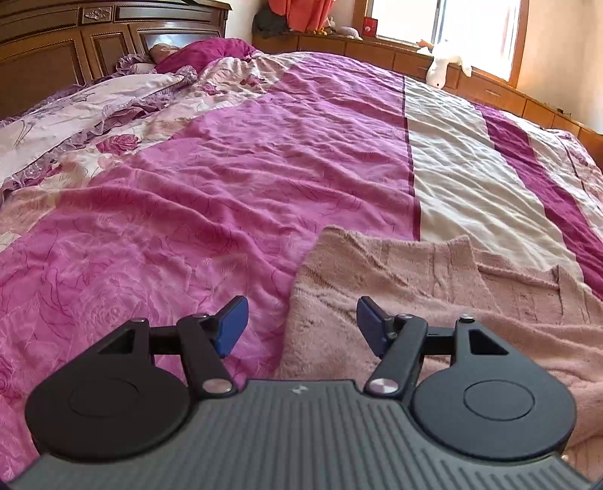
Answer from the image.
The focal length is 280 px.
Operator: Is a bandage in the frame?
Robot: no
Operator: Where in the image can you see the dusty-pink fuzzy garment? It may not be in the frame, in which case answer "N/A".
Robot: [433, 294]
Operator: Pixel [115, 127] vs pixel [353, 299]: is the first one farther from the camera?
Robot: yes
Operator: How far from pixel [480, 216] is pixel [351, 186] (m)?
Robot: around 0.185 meters
